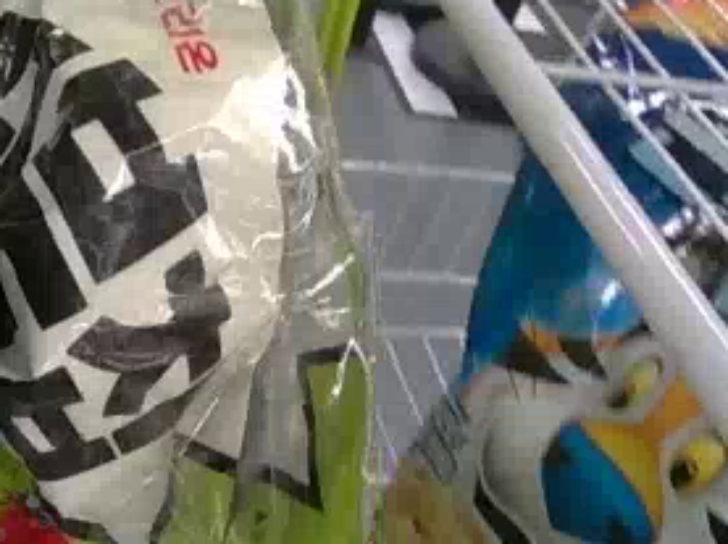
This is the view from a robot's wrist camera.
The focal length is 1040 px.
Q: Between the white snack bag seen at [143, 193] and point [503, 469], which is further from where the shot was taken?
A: point [503, 469]
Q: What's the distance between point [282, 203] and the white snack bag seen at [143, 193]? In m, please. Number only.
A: 0.025
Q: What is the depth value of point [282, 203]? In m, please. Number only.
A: 0.181
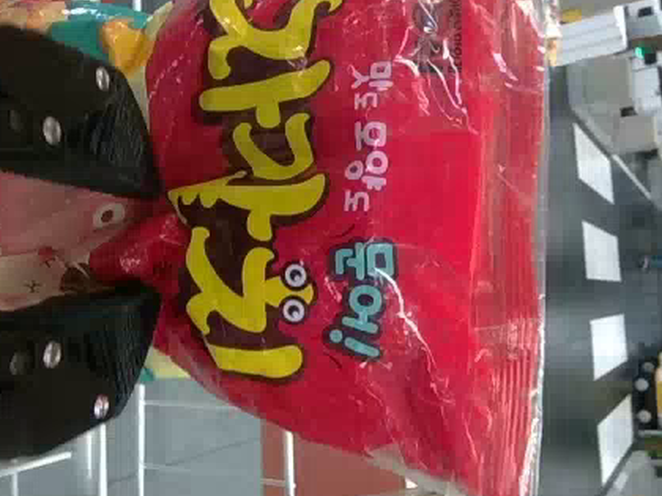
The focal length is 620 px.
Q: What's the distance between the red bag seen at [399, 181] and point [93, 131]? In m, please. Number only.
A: 0.069
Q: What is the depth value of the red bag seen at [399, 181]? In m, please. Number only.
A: 0.138
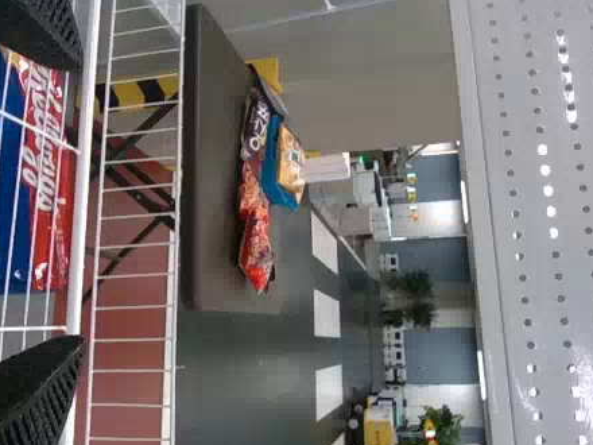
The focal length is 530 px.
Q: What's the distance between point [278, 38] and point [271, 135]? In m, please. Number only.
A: 0.409
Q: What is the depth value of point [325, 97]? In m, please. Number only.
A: 1.910
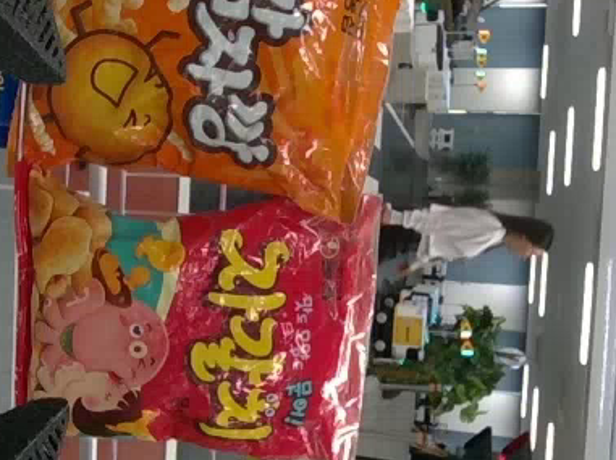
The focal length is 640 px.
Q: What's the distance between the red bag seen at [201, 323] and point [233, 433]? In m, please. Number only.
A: 0.070
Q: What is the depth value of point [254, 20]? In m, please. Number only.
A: 0.368
